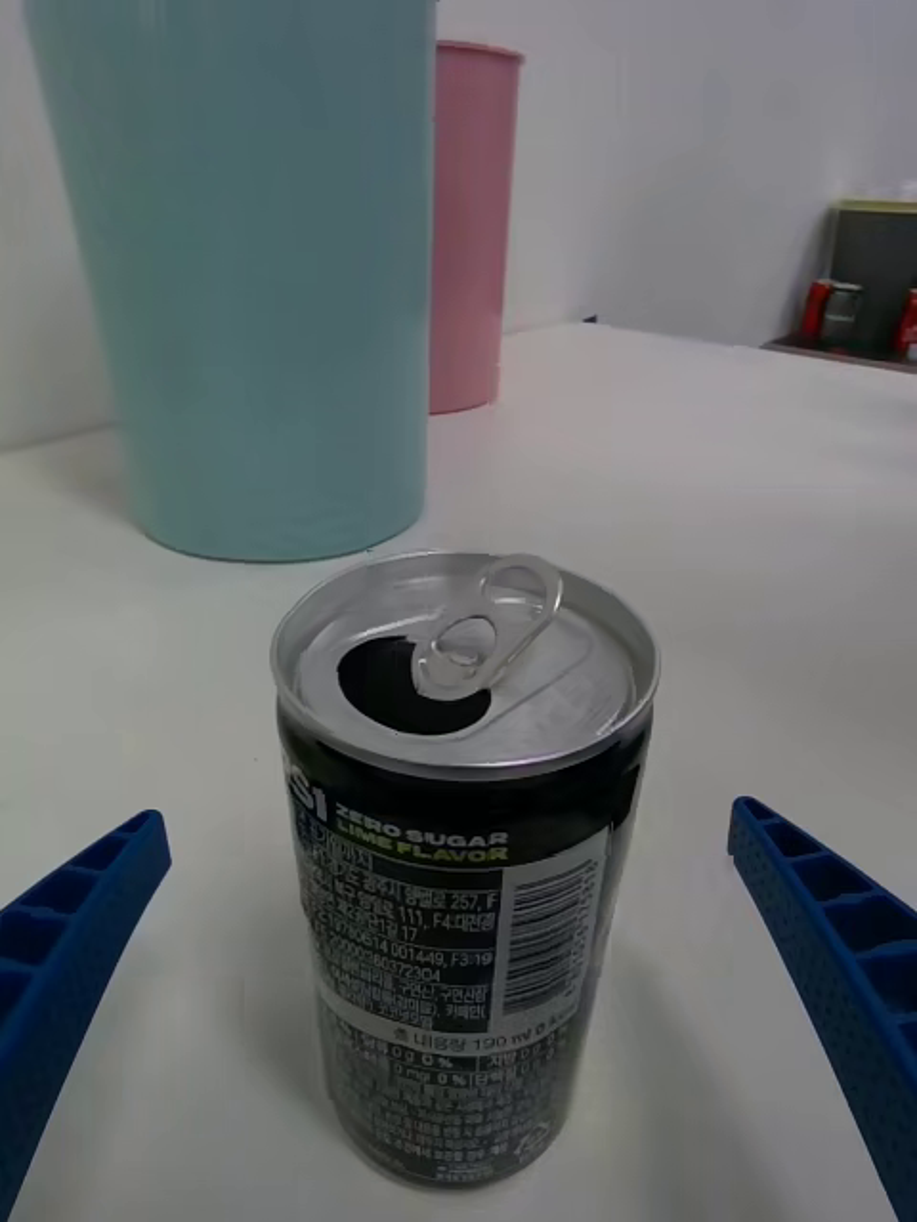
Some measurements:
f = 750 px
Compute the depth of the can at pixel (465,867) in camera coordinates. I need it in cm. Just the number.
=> 9.1
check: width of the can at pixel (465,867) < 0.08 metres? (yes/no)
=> yes
